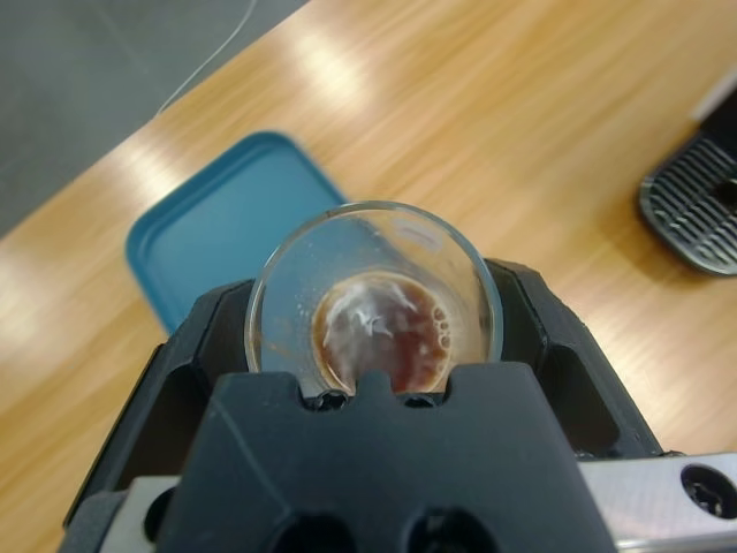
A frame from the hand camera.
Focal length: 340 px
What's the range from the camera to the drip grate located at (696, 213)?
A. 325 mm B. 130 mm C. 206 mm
C.
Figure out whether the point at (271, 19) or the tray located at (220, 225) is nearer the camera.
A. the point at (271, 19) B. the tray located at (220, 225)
B.
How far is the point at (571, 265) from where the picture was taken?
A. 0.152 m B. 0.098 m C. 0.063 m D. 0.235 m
D.
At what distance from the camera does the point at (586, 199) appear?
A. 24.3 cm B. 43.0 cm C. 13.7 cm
A.
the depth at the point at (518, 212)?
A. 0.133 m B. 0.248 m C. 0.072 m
B.
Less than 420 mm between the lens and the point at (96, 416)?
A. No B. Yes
B.
